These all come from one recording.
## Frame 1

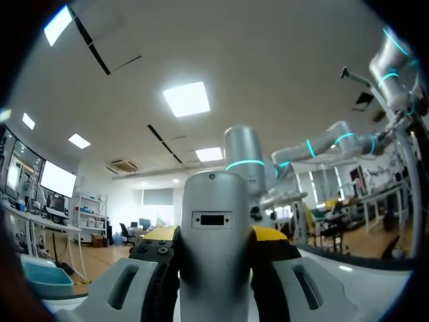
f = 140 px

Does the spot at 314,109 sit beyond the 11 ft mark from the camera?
no
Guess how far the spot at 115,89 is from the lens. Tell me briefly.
It's 4.7 ft away.
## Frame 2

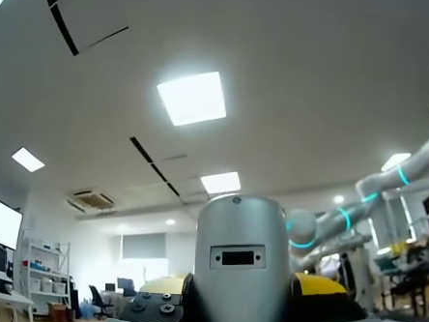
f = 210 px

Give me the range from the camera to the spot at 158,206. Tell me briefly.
Close to 13.6 ft.
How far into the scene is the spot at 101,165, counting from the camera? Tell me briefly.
About 9.0 ft from the camera.
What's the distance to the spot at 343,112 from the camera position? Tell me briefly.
The camera is 7.1 ft from the spot at 343,112.
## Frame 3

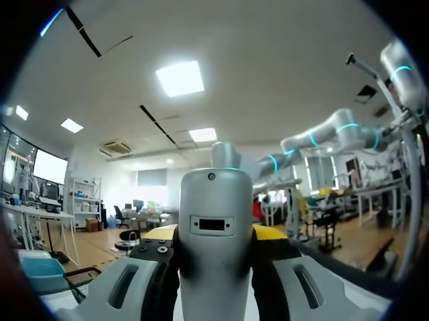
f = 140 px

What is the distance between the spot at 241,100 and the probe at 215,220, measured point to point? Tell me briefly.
I get 8.4 ft.
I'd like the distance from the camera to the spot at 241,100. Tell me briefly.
7.5 ft, roughly.
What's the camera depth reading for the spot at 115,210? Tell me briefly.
Approximately 13.0 ft.
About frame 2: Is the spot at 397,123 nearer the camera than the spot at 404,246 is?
yes
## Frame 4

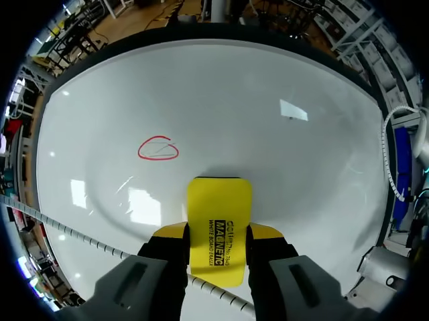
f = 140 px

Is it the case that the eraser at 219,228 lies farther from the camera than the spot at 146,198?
no
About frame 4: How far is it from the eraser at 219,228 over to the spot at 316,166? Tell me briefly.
Looks like 0.4 ft.
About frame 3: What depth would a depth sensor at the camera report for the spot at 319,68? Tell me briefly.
Depth: 4.5 ft.
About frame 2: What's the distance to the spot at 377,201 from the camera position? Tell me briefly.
Looks like 2.0 ft.
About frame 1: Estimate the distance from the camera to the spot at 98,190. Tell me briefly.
11.4 ft from the camera.
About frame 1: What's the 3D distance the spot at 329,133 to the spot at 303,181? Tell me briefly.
About 15.5 ft apart.
